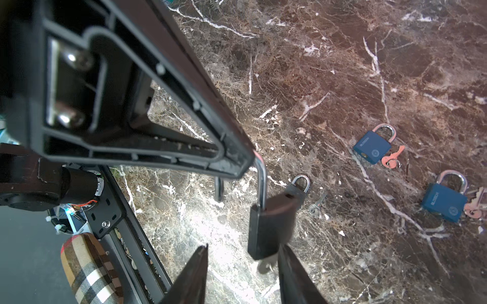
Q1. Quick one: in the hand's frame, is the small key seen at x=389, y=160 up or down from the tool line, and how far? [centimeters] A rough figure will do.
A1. Down: 3 cm.

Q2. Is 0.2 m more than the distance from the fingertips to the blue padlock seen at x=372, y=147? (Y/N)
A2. N.

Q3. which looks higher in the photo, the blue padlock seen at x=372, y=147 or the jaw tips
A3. The blue padlock seen at x=372, y=147.

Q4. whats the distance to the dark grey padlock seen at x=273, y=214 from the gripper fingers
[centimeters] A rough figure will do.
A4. About 3 cm.

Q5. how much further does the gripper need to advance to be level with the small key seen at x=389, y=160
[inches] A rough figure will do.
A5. About 6 in.

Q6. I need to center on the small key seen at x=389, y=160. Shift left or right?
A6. Right.

